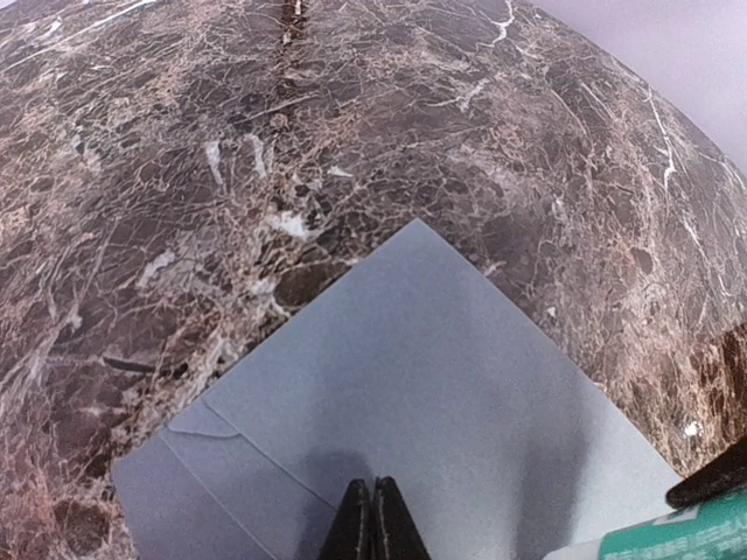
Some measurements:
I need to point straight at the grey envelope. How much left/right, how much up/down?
right by 1.2 cm and up by 1.5 cm
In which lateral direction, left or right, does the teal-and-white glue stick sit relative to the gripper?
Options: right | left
right
